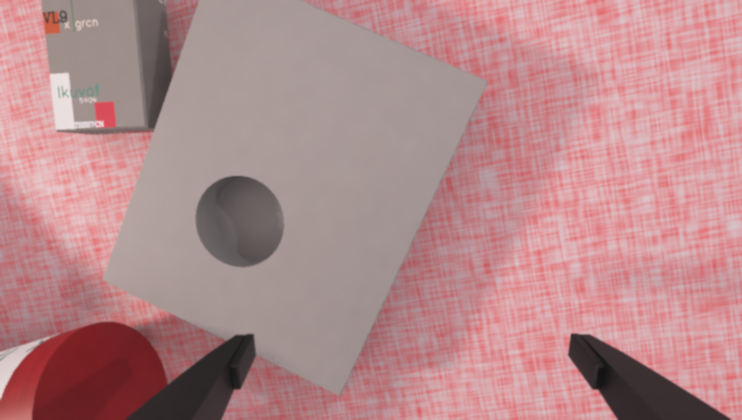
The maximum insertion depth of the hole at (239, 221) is 1.7 centimeters.
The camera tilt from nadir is 9°.
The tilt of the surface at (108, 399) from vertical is 0°.
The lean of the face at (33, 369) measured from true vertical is 37°.
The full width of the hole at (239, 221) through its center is 3.6 centimeters.
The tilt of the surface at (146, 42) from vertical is 0°.
